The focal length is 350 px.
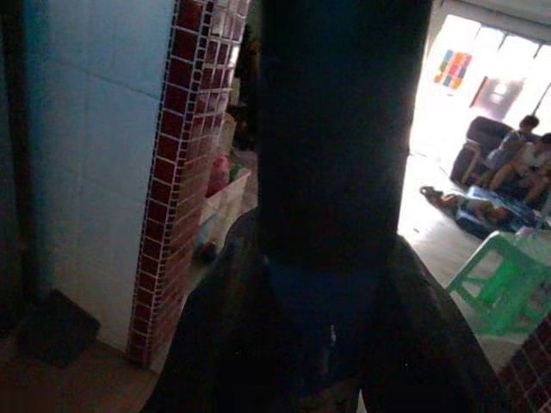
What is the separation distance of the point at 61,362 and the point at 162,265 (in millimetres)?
391

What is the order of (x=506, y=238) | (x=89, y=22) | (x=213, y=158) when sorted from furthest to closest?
(x=506, y=238)
(x=213, y=158)
(x=89, y=22)

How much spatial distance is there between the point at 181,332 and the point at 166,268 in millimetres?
796

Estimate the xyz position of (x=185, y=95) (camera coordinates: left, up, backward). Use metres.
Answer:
(0.164, 0.195, -0.641)

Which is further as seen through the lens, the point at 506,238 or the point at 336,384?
the point at 506,238

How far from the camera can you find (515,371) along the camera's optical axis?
85.2 cm

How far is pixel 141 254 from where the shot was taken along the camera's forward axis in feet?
2.638

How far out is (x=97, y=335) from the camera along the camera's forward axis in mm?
965

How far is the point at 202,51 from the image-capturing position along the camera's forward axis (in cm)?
60.6

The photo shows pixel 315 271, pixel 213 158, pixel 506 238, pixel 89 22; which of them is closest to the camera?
pixel 315 271

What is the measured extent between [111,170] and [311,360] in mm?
782

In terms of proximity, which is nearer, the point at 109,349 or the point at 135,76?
the point at 135,76

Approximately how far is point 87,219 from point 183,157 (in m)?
0.325

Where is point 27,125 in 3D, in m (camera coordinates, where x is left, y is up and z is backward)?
(0.539, 0.168, -0.761)

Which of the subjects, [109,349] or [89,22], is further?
[109,349]

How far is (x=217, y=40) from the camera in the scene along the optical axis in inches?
24.91

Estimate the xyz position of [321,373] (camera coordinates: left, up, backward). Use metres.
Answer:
(-0.009, -0.034, -0.069)

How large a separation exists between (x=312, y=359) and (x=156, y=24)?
683 mm

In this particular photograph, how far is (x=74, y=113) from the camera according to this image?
737 mm

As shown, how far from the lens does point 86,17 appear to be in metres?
0.656

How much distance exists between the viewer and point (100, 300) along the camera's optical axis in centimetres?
91.3

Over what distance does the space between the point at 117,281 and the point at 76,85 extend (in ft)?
1.513

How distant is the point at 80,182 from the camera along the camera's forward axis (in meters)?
0.796
